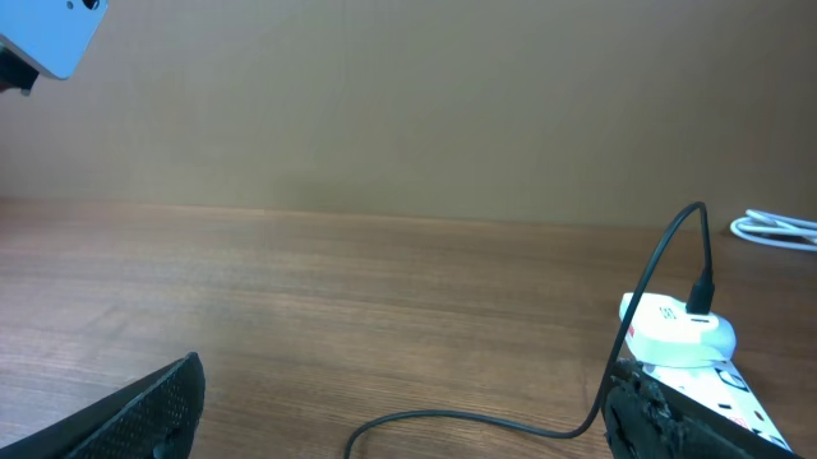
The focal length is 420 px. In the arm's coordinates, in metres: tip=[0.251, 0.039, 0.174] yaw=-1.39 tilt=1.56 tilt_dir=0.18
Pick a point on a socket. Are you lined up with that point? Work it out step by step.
Socket: at (725, 390)
Going straight down, the gripper lands: below the image
Gap right in the image ≈ 0.226 m
Gap up in the image ≈ 0.148 m
Image right, in the arm's axes = (cos(yaw), sin(yaw)) = (cos(-1.39), sin(-1.39)) = (0.180, -0.984)
Image up, in the arm's axes = (-sin(yaw), cos(yaw)) = (0.984, 0.180)
Move = gap right × image right + gap up × image up = 0.226 × (0.180, -0.984) + 0.148 × (0.984, 0.180) = (0.186, -0.196) m
Goal = tip + move = (0.251, 0.039) + (0.186, -0.196) = (0.437, -0.157) m
Distance to move = √(0.186² + (-0.196)²) = 0.270 m
Lined up (within 0.02 m)? 0.270 ≥ 0.02, so no
